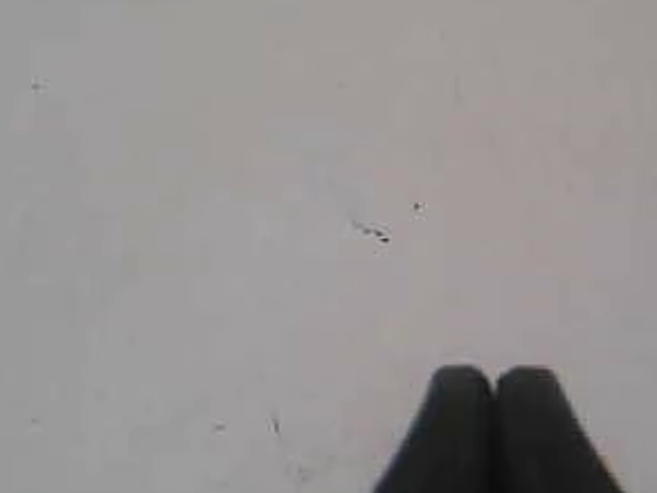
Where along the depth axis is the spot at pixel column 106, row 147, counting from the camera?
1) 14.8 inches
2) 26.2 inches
1)
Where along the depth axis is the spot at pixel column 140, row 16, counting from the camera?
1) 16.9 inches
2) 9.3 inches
1)
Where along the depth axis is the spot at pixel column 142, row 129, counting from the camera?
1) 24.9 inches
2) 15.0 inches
2)
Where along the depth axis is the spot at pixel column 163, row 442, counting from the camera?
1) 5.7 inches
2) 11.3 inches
2)
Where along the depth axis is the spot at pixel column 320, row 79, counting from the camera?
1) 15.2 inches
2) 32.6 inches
1)
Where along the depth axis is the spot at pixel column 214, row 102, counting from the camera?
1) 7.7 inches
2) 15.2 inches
2)
